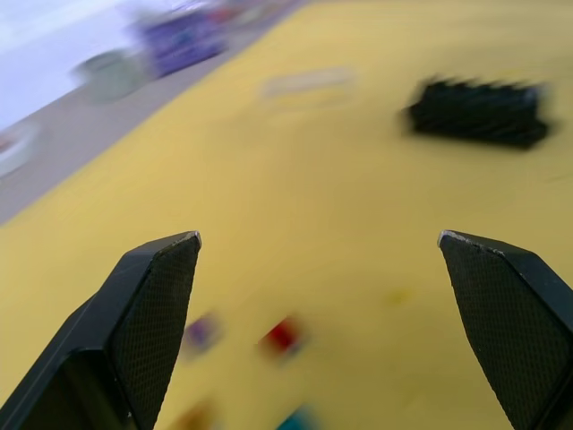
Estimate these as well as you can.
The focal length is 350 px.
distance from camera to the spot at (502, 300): 7 centimeters
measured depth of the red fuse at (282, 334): 18 centimeters
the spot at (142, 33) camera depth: 49 centimeters
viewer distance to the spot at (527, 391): 7 centimeters
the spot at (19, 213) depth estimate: 33 centimeters
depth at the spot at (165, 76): 52 centimeters
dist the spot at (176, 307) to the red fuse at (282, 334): 11 centimeters
